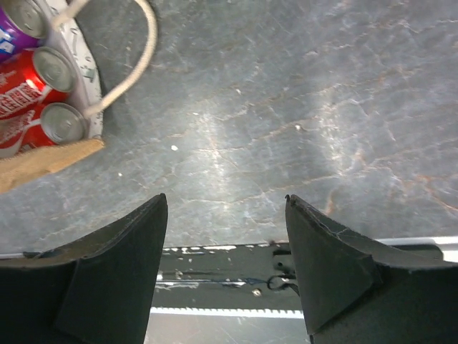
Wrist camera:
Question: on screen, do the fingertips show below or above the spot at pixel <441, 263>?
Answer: above

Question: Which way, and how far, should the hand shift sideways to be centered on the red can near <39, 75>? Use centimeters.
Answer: 20.8 centimeters to the left

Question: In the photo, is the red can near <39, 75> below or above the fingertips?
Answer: above

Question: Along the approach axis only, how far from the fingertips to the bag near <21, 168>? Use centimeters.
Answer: around 10.6 centimeters

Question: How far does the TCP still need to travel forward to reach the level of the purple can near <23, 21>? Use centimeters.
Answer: around 24.7 centimeters

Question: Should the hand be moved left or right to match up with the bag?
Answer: left

